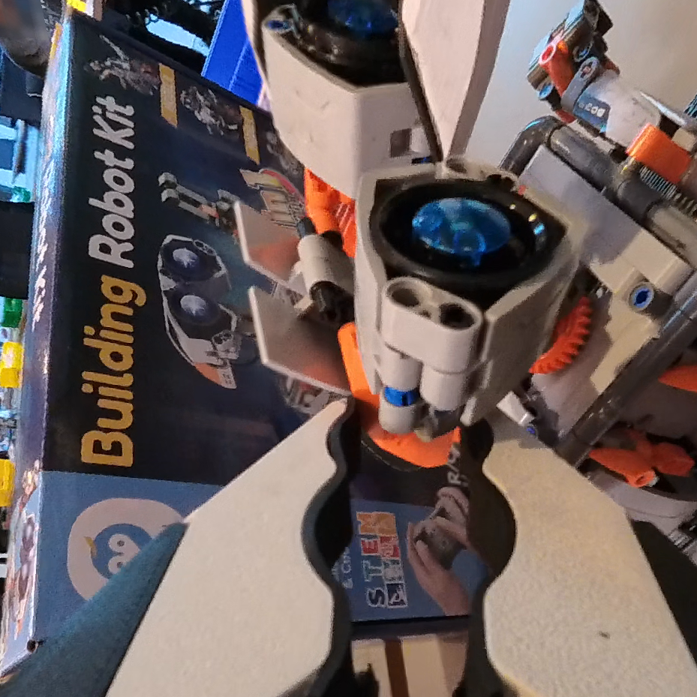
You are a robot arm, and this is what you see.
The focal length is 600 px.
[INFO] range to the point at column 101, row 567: 8.3 inches
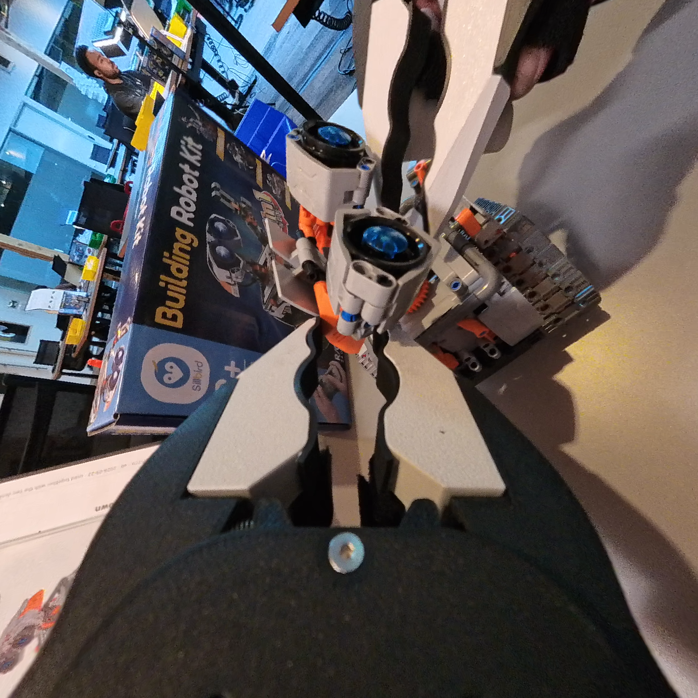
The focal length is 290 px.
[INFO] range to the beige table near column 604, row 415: 7.7 inches
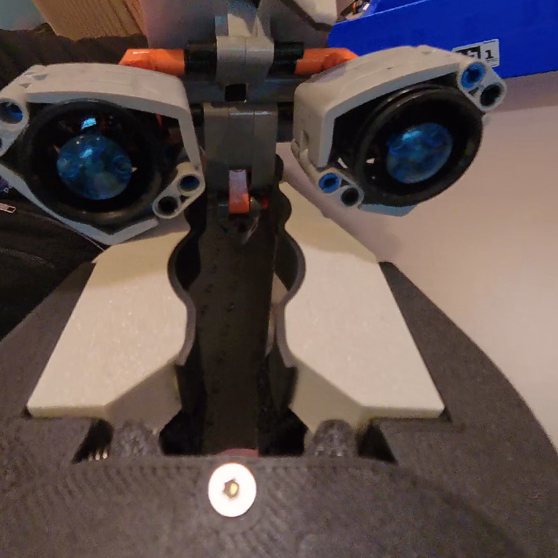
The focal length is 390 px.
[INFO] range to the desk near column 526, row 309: 10.4 inches
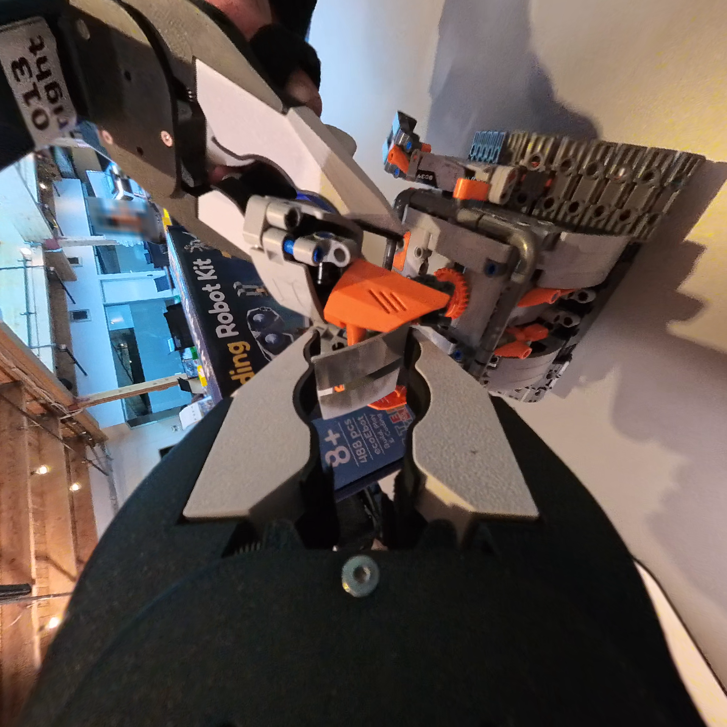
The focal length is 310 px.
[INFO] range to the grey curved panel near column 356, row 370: 4.6 inches
